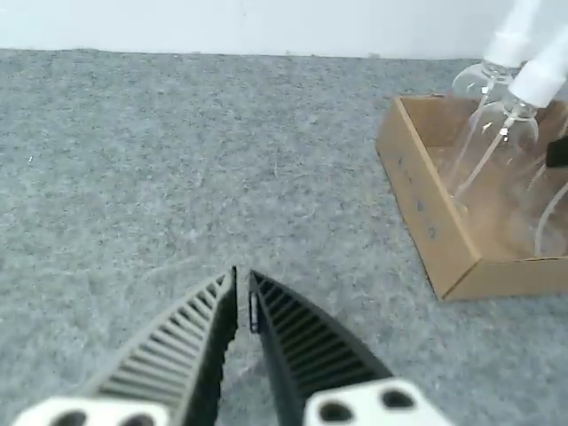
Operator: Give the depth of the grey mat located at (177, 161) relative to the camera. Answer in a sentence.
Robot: The grey mat located at (177, 161) sits about 31.0 cm away.
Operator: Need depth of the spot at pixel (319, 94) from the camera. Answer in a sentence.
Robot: The depth is 38.8 cm.
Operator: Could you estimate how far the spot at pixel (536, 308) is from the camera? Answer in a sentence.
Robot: I'd estimate 25.0 cm.
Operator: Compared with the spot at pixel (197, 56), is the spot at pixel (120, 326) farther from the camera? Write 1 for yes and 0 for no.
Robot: 0
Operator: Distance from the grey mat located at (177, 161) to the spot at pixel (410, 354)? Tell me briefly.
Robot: About 21.2 cm.
